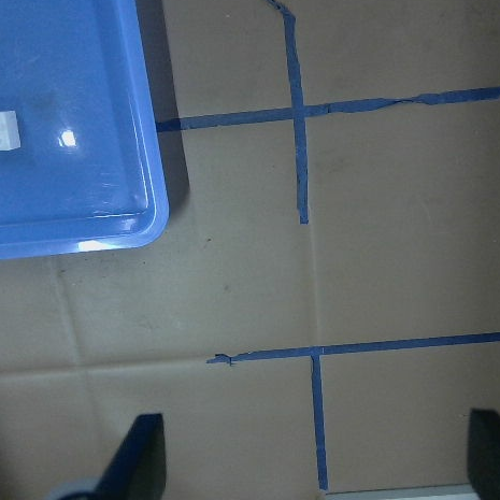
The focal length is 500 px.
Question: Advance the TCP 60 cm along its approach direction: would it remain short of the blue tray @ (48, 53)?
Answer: no

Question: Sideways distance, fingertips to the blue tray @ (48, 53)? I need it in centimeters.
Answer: left 20.6

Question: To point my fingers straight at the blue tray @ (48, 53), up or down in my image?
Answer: up

